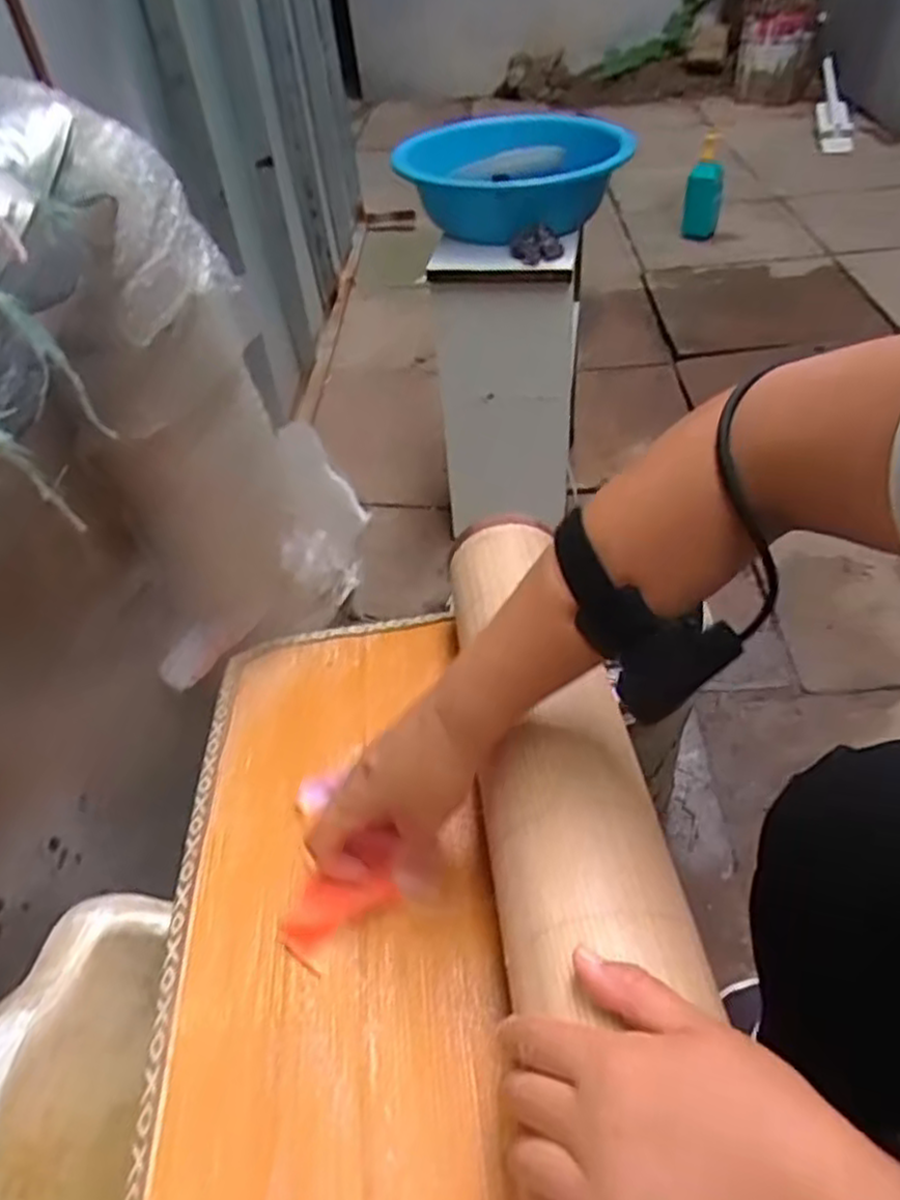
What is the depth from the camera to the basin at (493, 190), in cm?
116.9
